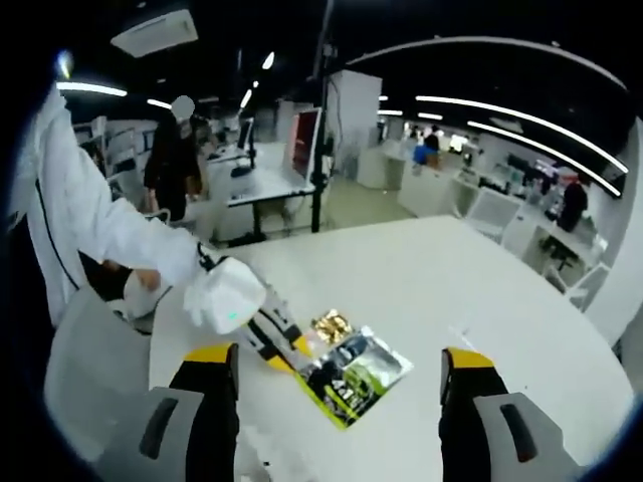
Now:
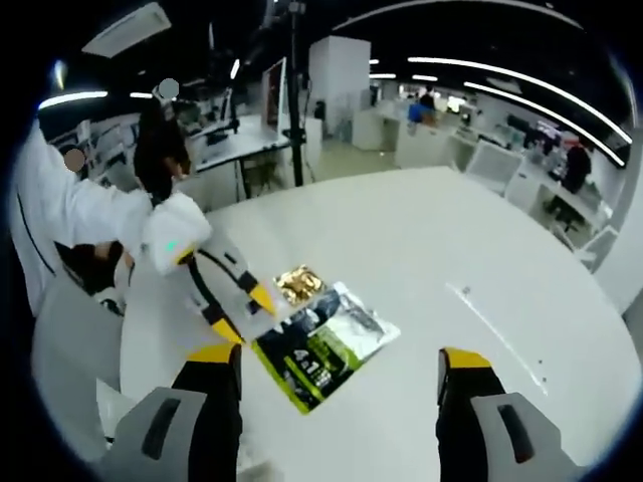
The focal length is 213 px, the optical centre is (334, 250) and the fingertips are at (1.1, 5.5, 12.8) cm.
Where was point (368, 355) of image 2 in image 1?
[391, 384]
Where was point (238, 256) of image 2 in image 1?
[284, 310]
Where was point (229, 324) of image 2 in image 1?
[283, 360]
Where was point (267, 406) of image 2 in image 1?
[312, 424]
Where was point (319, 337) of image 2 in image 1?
[352, 370]
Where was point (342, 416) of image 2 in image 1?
[372, 432]
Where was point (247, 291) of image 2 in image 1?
[291, 339]
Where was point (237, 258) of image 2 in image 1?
[282, 311]
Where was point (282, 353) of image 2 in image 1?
[322, 383]
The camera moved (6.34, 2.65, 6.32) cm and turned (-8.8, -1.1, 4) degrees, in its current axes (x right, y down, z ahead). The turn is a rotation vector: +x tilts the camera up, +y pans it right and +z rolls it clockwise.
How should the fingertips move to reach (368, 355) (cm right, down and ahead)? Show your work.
Match in image 1: (391, 384)
Lens distortion: too large to triangulate
Estimated depth ≈ 23.5 cm
Right of the camera ≈ 4.1 cm
Down from the camera ≈ 12.8 cm
Offset = (right, down, depth) - fingertips = (4.1, 12.8, 23.5) - (1.1, 5.5, 12.8) = (3.0, 7.3, 10.7) cm
Would closing now pinch that exact spot? no
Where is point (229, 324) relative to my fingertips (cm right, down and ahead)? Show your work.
Match in image 1: (283, 360)
Lens distortion: too large to triangulate
Estimated depth ≈ 22.6 cm
Right of the camera ≈ -12.8 cm
Down from the camera ≈ 9.0 cm
Offset = (right, down, depth) - fingertips = (-12.8, 9.0, 22.6) - (1.1, 5.5, 12.8) = (-13.9, 3.5, 9.8) cm
Would closing now pinch that exact spot? no
